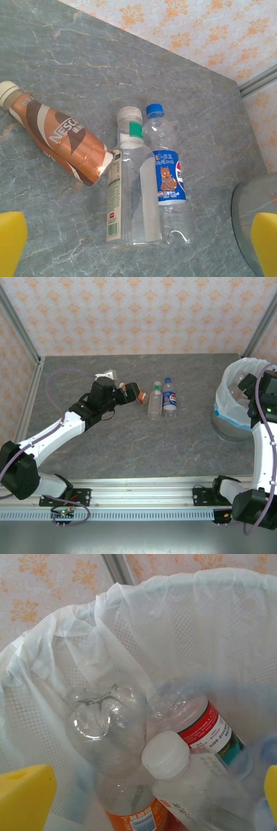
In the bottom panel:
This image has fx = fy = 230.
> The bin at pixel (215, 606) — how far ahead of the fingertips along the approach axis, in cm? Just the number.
11.4
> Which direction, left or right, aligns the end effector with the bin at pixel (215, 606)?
right
